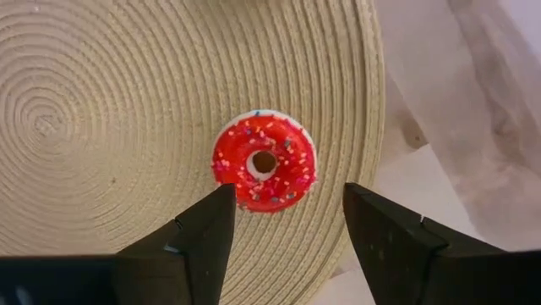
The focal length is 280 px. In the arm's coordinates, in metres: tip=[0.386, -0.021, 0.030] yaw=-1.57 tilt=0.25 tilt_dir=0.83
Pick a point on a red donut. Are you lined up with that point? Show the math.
Red donut: pixel (265, 163)
Going straight down, the gripper lands at: (298, 187)
Offset right in the picture ≈ -0.016 m
Offset up in the picture ≈ 0.009 m
Picture right, in the arm's axes = (cos(yaw), sin(yaw)) = (cos(-1.57), sin(-1.57)) = (0.001, -1.000)
Picture up, in the arm's axes = (-sin(yaw), cos(yaw)) = (1.000, 0.001)
Move = offset right × picture right + offset up × picture up = -0.016 × (0.001, -1.000) + 0.009 × (1.000, 0.001) = (0.009, 0.016) m
Target = tip + move = (0.386, -0.021) + (0.009, 0.016) = (0.395, -0.005) m
Length of the move = √(0.009² + 0.016²) = 0.018 m
Lined up (within 0.02 m)? 0.018 < 0.02, so yes
